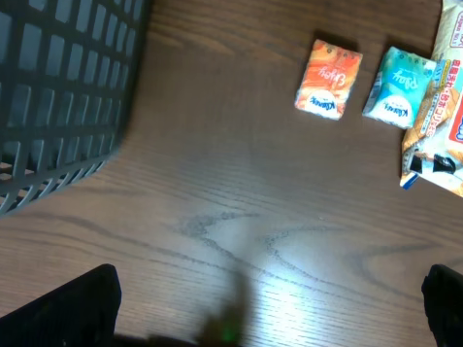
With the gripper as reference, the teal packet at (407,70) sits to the right.
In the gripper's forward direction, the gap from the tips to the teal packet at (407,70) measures 26.8 cm.
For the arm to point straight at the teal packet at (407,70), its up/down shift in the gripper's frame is 2.4 cm up.
